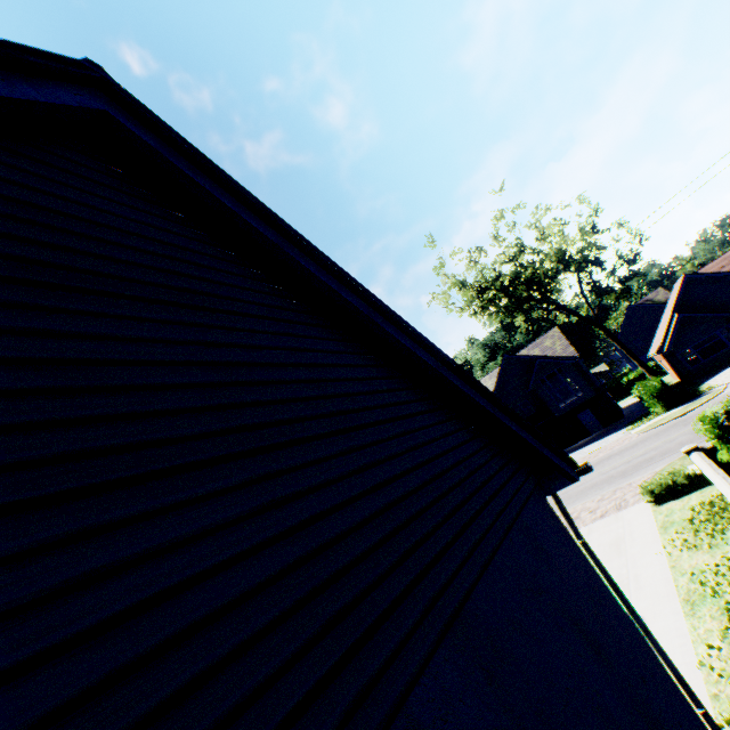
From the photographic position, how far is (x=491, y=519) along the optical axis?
3605mm

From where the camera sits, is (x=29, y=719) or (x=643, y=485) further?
(x=643, y=485)

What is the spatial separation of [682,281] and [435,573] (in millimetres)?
40646

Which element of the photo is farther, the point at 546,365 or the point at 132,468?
the point at 546,365

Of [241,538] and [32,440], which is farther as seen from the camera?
[241,538]

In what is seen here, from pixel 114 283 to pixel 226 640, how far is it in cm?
196

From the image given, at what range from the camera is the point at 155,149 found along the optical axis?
262 centimetres

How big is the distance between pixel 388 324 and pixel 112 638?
10.0 feet

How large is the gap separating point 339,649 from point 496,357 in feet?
257

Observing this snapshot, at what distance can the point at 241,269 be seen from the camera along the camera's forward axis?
322 centimetres

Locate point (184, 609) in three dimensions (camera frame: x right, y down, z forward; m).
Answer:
(-0.70, 0.95, 1.42)

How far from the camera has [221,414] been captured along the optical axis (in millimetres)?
2109

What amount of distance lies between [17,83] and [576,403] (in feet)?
133

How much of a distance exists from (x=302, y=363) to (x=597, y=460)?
85.9ft

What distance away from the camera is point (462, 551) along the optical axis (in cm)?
294

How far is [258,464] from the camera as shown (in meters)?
2.07

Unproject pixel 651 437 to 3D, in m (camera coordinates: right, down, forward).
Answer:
(16.37, 4.13, 20.83)

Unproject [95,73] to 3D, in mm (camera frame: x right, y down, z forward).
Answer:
(-1842, -1990, 2492)

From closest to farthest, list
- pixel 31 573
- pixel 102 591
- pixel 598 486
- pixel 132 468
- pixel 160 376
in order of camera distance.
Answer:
pixel 31 573 < pixel 102 591 < pixel 132 468 < pixel 160 376 < pixel 598 486

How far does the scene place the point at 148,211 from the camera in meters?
2.80

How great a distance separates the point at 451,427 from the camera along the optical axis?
14.2 ft

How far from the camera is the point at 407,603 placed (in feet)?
7.25

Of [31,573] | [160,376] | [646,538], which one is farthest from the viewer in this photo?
[646,538]
